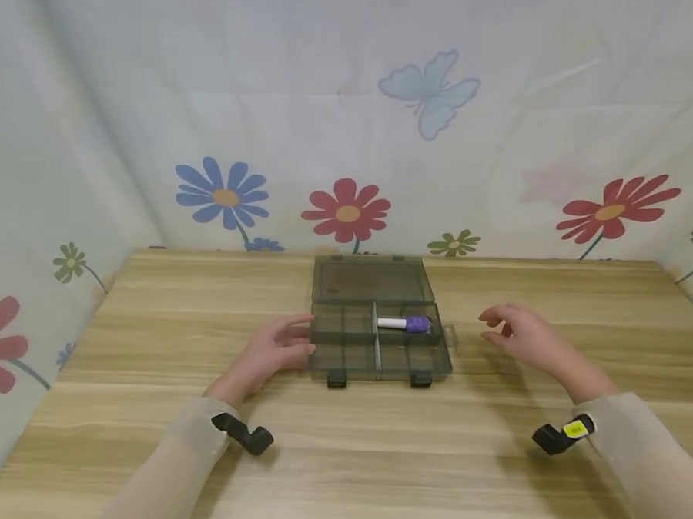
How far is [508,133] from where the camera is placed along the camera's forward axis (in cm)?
52.9

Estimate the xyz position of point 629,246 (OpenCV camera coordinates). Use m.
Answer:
(0.513, -0.026, 0.718)

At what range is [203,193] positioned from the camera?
619 mm

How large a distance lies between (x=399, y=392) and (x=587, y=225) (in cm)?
45.8

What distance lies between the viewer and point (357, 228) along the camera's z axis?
0.68m

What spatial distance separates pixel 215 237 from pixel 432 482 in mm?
551

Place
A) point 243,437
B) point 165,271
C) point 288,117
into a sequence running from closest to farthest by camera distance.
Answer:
point 243,437, point 288,117, point 165,271

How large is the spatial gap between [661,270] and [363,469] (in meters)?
0.68

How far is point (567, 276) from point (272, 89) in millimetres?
602

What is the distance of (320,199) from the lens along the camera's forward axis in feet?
2.06

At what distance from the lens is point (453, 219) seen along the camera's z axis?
2.189ft

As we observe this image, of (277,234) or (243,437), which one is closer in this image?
(243,437)

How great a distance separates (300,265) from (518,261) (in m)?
0.41

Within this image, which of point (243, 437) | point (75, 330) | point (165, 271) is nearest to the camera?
point (243, 437)

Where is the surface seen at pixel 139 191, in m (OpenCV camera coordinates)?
(-0.350, -0.128, 0.618)

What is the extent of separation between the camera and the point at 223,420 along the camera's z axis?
1.370ft

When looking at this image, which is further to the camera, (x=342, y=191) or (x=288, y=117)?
(x=342, y=191)

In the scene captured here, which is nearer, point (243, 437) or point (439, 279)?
point (243, 437)

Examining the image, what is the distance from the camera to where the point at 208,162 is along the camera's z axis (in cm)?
56.9

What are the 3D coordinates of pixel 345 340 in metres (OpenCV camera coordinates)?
(-0.002, 0.141, 0.591)

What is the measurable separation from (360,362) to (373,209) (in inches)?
10.87

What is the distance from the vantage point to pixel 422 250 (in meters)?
0.73

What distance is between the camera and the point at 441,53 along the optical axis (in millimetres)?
450
